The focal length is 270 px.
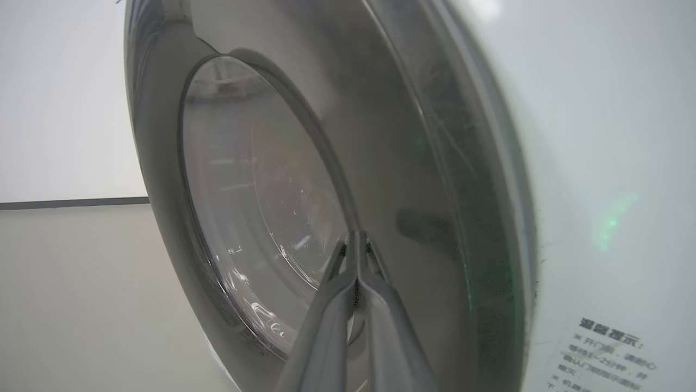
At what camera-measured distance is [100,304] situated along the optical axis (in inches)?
29.05

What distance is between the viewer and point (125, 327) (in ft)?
2.266

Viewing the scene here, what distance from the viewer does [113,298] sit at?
2.497 ft

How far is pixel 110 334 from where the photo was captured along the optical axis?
66.8 centimetres

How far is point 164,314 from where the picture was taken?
0.740m

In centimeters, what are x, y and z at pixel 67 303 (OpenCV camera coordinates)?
(-78.2, 30.8, 71.5)

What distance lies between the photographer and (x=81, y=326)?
0.672 m

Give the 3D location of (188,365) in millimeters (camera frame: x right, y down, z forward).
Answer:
(-360, 397, 603)

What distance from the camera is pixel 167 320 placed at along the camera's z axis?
2.359ft

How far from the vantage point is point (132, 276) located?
0.839 m

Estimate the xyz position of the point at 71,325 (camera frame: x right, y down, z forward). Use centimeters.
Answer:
(-72.3, 34.9, 66.9)

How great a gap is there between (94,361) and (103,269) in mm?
341

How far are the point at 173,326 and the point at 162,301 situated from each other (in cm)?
12.3

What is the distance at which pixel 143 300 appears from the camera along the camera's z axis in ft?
2.540
